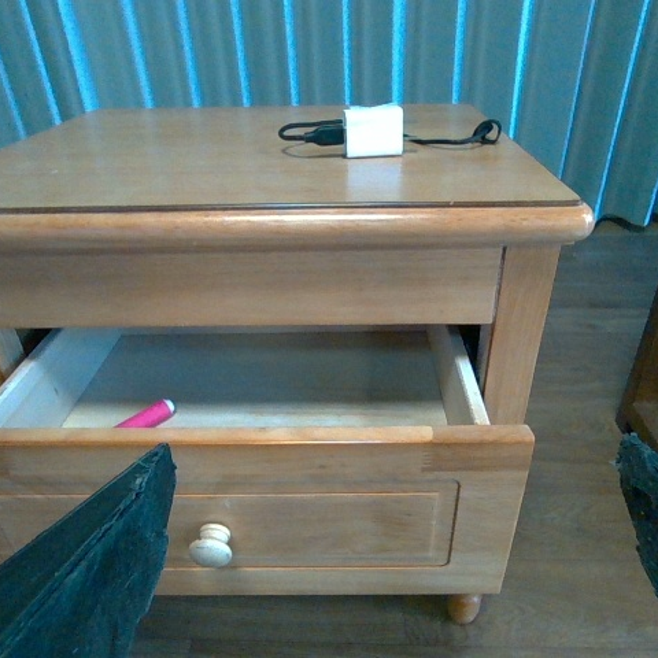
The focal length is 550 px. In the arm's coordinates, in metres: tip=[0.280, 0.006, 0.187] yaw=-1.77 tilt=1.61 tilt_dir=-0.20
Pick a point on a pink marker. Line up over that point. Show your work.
Pink marker: pixel (145, 413)
Where the gripper would land: (386, 597)
Gap right in the image ≈ -0.189 m
Gap up in the image ≈ 0.310 m
Image right, in the arm's axes = (cos(yaw), sin(yaw)) = (cos(-1.77), sin(-1.77)) = (-0.198, -0.980)
Image up, in the arm's axes = (-sin(yaw), cos(yaw)) = (0.980, -0.198)
Move = gap right * image right + gap up * image up = -0.189 * (-0.198, -0.980) + 0.310 * (0.980, -0.198) = (0.341, 0.124) m
Goal = tip + move = (0.280, 0.006) + (0.341, 0.124) = (0.621, 0.130) m
Distance to move = sqrt(0.341^2 + 0.124^2) = 0.363 m
Lined up before the move (within 0.02 m)? 0.363 >= 0.02, so no
